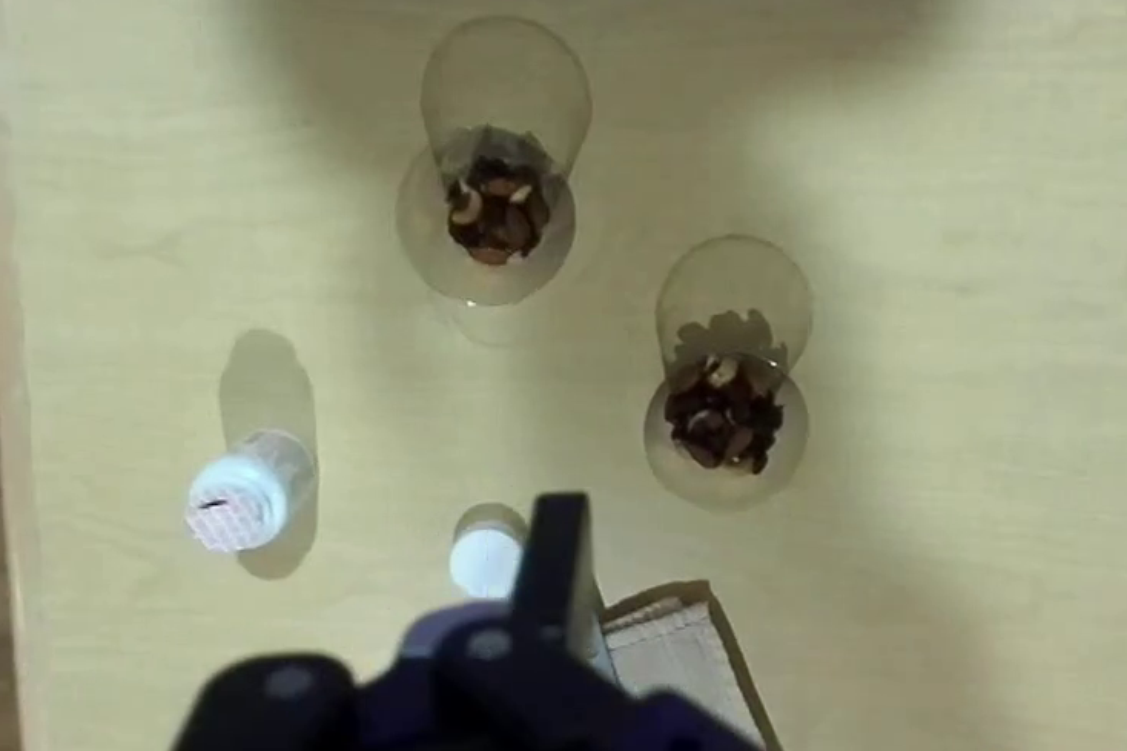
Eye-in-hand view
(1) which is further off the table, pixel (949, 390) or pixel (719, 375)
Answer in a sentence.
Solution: Pixel (719, 375) is higher.
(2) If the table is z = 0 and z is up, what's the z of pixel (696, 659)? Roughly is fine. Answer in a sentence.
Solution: It's 1 inch up.
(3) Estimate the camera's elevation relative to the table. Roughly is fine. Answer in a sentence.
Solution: It's 25 inches up.
